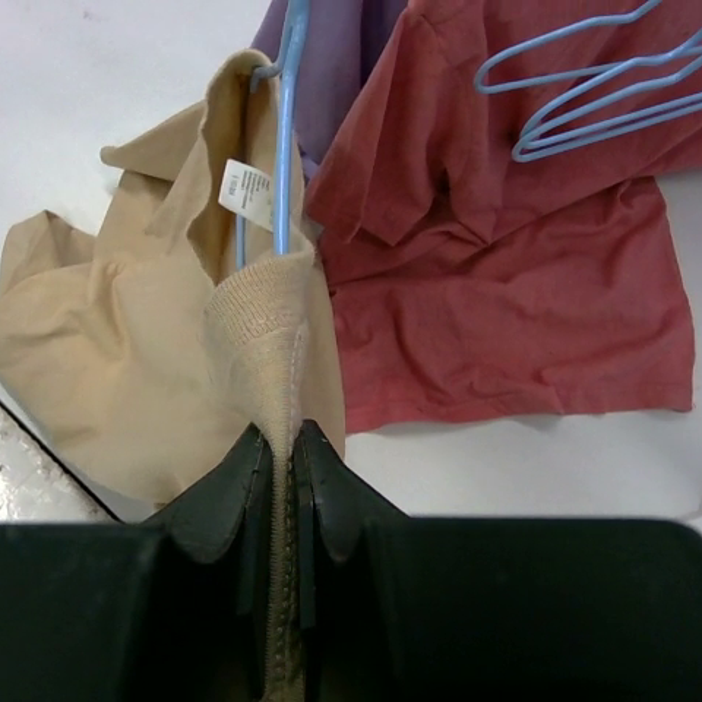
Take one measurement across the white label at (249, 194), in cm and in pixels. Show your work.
Actual size ~ 1.6 cm
Opposite edges: (240, 214), (262, 171)
Size in the image = sqrt((262 - 240)**2 + (214 - 171)**2) = 48 px
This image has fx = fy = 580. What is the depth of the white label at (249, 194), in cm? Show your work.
Depth = focal length * actual size / size in the image = 580 * 1.6 / 48 = 19.3 cm
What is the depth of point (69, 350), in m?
0.445
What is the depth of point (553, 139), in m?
0.439
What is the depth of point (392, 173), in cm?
42.3
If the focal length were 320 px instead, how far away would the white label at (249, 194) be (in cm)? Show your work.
Depth = focal length * actual size / size in the image = 320 * 1.6 / 48 = 10.7 cm
